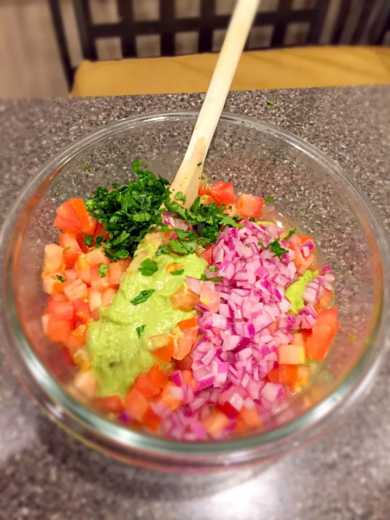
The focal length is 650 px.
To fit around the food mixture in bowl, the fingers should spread 17 cm.
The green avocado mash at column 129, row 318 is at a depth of 37 cm.
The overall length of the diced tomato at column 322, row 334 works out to 3 cm.
